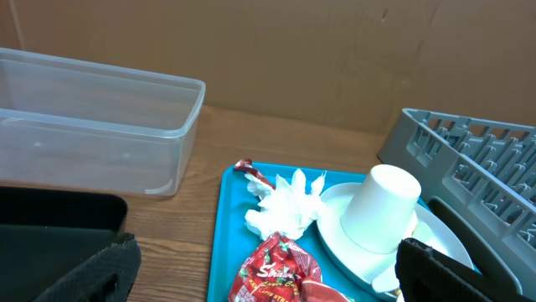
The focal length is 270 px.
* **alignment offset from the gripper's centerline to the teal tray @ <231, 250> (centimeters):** left 3.9, then down 14.6
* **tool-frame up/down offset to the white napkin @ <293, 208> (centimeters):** down 11.7
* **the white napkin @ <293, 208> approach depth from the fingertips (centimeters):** 17.2
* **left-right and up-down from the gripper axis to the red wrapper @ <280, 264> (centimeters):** right 1.1, then down 13.9
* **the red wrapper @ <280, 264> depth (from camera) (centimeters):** 26.0
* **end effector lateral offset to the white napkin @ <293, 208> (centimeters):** right 2.8
